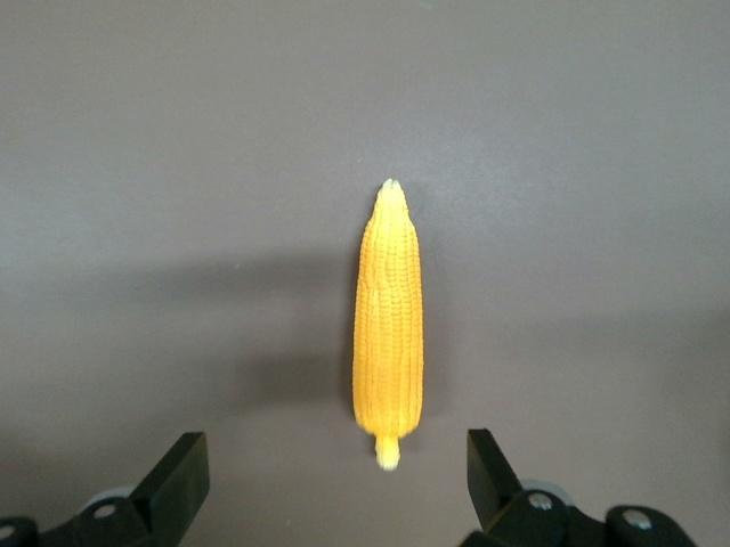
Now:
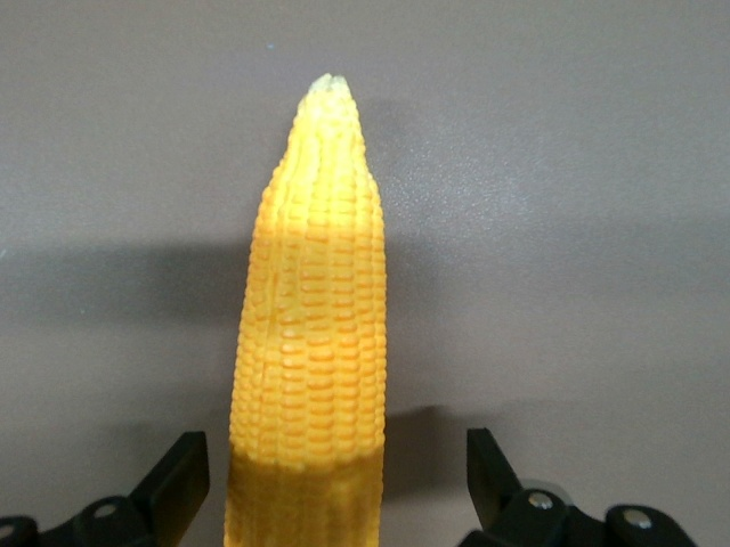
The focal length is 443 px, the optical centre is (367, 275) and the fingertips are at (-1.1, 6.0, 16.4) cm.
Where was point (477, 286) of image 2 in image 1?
[465, 269]
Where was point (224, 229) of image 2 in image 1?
[340, 249]
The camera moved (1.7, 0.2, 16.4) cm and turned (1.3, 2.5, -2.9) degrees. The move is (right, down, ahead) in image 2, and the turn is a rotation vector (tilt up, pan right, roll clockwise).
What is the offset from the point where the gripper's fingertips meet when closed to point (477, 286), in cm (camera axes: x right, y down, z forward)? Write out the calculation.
Same point in image 1: (465, 269)
Lens distortion: small
Without the rotation = (465, 269) rotated by (-1.3, -2.5, 2.9) degrees = (445, 283)
Shift in x = 445 - 477 = -32 px
Pixels from centre = 445 - 367 = 78 px
Depth = (focal length × move right - pixels from centre × move ahead) / shift = (443 × 1.7 - 78 × 16.4) / (-32) = (753.1 - 1279.2) / (-32) = -526.1 / (-32) = 16.4 cm
Right of the camera = (x - centre x) × depth / focal length = (477 - 367) × 16.4 / 443 = 4.1 cm
Down from the camera = (y - centre y) × depth / focal length = (286 - 275) × 16.4 / 443 = 0.4 cm
From the fingertips = (right, down, depth) - fingertips = (4.1, 0.4, 16.4) - (-1.1, 6.0, 16.4) = (5.2, -5.6, 0.0) cm
Is that point where the fingertips would close? no
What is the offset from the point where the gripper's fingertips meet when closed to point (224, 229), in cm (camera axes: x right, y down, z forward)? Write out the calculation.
Same point in image 1: (340, 249)
Lens distortion: small
Without the rotation = (340, 249) rotated by (-1.3, -2.5, 2.9) degrees = (322, 257)
Shift in x = 322 - 224 = 98 px
Pixels from centre = 322 - 367 = -45 px
Depth = (focal length × move right - pixels from centre × move ahead) / shift = (443 × 1.7 - (-45) × 16.4) / 98 = (753.1 - (-738)) / 98 = 1491.1 / 98 = 15.2 cm
Right of the camera = (x - centre x) × depth / focal length = (224 - 367) × 15.2 / 443 = -4.9 cm
Down from the camera = (y - centre y) × depth / focal length = (229 - 275) × 15.2 / 443 = -1.6 cm
From the fingertips = (right, down, depth) - fingertips = (-4.9, -1.6, 15.2) - (-1.1, 6.0, 16.4) = (-3.8, -7.6, -1.2) cm
Is that point where the fingertips would close? no
